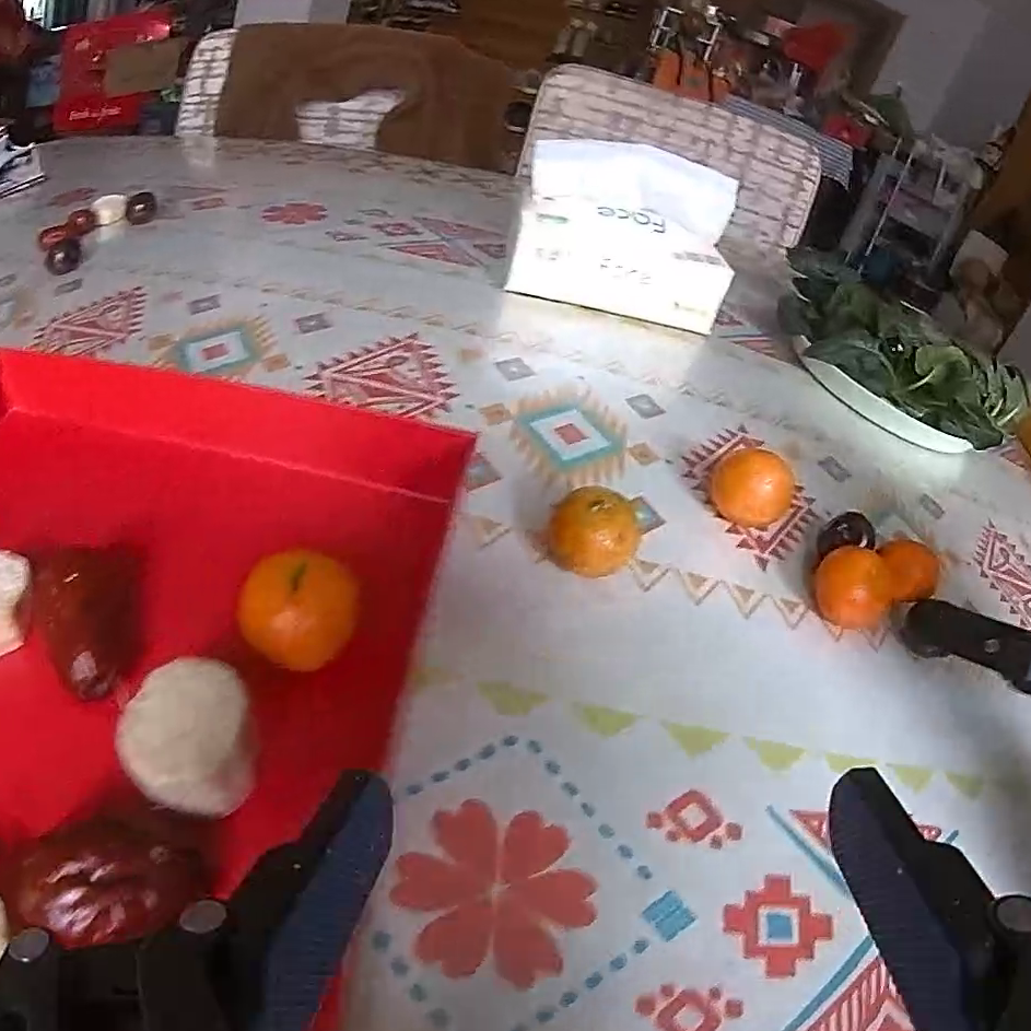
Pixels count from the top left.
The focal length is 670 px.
Prompt: Quick one: is the smooth round orange located at <594, 526> under 0.6 inches wide?
Response: nope

Prompt: Give me the direct distance from the smooth round orange located at <594, 526> to the tissue box located at <575, 249>. In inches, please. Roughly is fine. Use a full sentence.
Response: A straight line from the smooth round orange located at <594, 526> to the tissue box located at <575, 249> would be 9 inches long.

Prompt: The red box located at <42, 452> is how far from the camera in inches? Roughly is fine. Use a full sentence.
Response: The image puts the red box located at <42, 452> at a depth of 8 inches.

